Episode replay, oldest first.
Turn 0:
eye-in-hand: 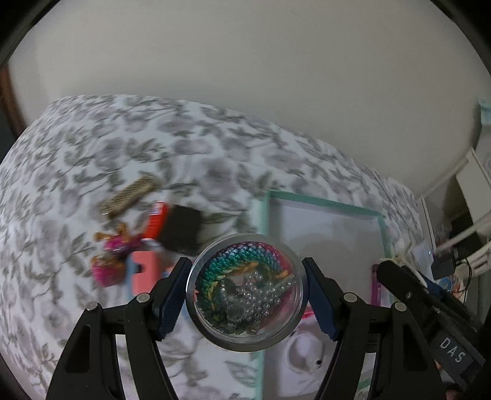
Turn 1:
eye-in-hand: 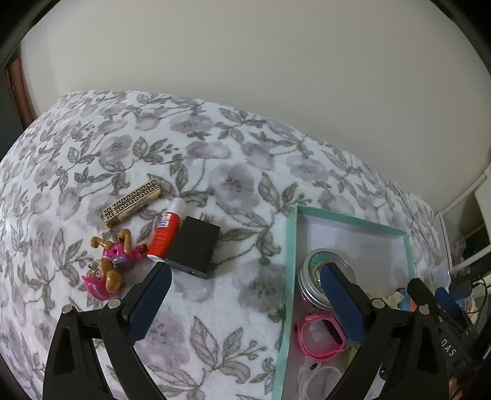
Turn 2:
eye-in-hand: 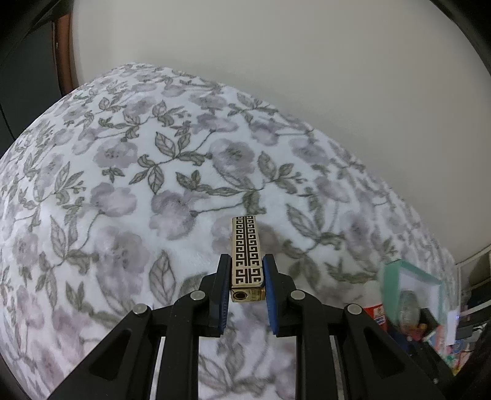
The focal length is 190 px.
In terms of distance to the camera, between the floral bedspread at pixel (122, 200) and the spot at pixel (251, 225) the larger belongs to the floral bedspread at pixel (122, 200).
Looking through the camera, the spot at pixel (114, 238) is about 0.156 metres away.
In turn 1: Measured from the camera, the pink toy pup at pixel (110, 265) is 0.143 metres away.
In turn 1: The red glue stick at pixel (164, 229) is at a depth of 0.177 metres.
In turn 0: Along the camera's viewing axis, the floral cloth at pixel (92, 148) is 0.255 metres out.
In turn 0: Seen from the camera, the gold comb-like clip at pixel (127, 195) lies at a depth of 0.219 metres.
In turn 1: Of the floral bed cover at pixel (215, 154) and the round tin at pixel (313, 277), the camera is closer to the round tin.
